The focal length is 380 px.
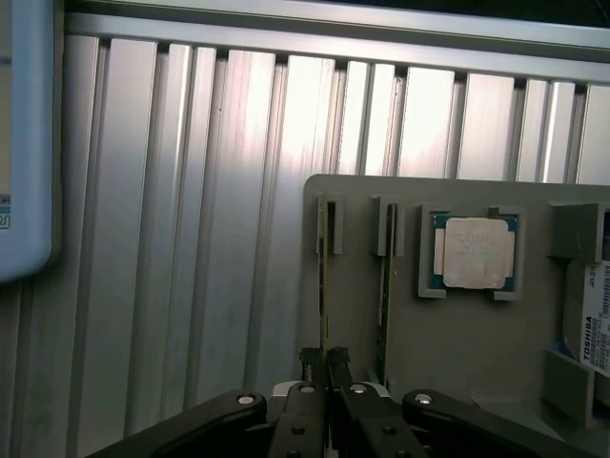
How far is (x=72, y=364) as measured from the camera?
0.830 ft

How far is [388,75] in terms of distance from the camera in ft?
0.81

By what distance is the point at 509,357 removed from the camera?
242mm

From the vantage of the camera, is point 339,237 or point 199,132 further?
point 199,132

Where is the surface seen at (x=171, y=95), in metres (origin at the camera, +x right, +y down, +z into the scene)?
(-0.089, -0.092, 0.249)

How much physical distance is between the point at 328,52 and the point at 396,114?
61 mm

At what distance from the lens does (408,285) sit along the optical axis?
0.24 meters

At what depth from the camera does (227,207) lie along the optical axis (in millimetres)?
250

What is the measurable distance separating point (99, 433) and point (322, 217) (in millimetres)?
212

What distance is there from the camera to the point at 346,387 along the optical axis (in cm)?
10.8

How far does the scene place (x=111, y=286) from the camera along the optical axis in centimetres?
25.1

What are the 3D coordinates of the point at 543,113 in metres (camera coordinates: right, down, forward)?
(0.159, -0.080, 0.246)

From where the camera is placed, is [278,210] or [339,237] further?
[278,210]

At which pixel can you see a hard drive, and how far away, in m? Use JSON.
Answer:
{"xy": [593, 329], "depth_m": 0.209}

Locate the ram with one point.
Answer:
(323,277)

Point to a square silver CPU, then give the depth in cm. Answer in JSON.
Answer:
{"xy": [477, 252], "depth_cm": 22.9}

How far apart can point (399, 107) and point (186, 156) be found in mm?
146

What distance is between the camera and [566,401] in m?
0.22

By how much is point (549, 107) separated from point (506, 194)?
0.07 metres
